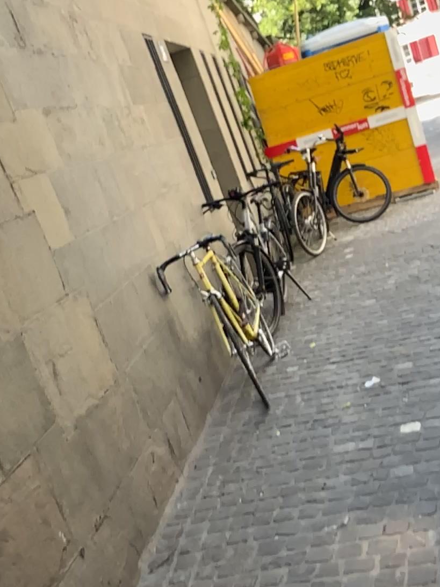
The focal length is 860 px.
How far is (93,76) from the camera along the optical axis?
4.69m

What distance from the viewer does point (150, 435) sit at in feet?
12.4

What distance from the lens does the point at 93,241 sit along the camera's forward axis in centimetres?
385

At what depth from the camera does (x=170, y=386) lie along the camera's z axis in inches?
169

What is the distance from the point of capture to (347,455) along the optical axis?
3687 millimetres

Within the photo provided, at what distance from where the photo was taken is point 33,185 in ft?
11.1

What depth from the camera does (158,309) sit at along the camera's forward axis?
451 cm

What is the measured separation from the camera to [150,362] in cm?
410

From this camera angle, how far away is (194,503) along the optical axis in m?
3.64
